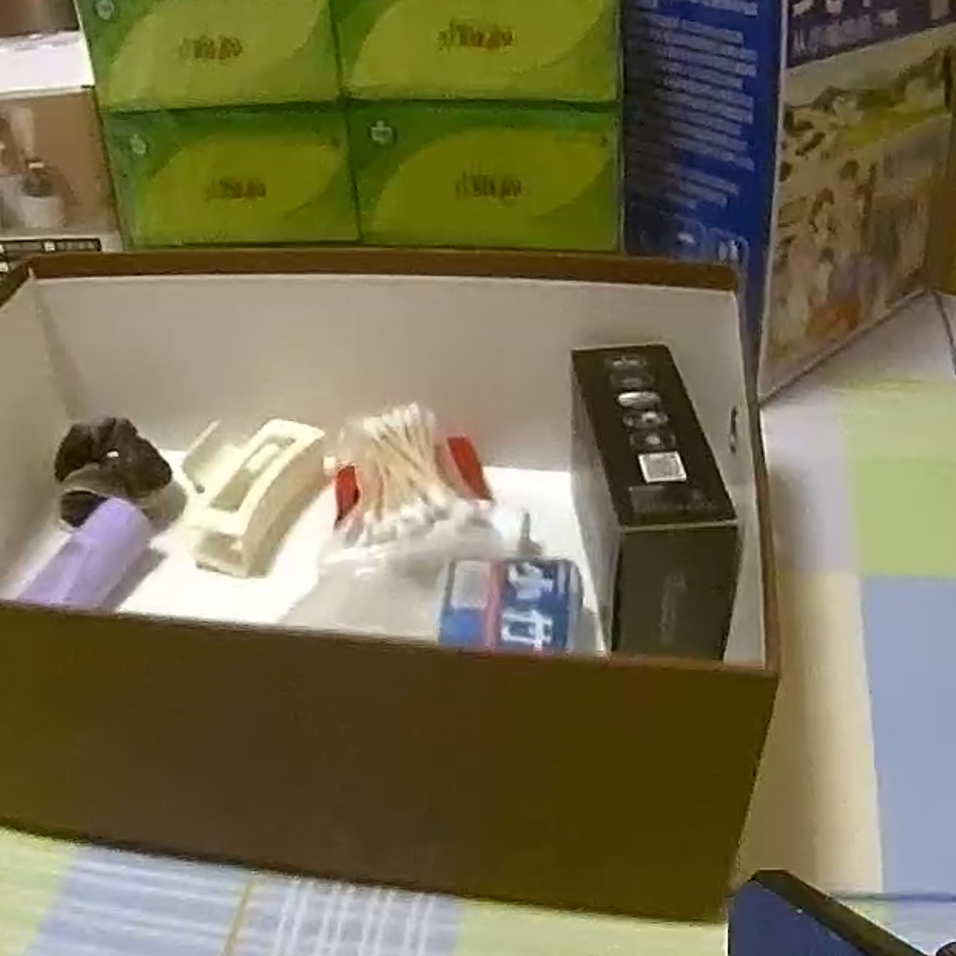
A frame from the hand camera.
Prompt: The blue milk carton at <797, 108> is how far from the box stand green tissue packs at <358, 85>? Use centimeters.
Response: Approximately 20.5 centimeters.

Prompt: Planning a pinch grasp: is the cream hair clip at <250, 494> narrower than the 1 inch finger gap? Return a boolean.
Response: False

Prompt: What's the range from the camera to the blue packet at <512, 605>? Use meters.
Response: Approximately 0.422 meters.

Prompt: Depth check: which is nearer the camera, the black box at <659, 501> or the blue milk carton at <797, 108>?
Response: The black box.

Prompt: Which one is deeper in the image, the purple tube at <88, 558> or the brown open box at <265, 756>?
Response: The purple tube.

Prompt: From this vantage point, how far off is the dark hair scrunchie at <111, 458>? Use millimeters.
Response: Approximately 530 millimeters.

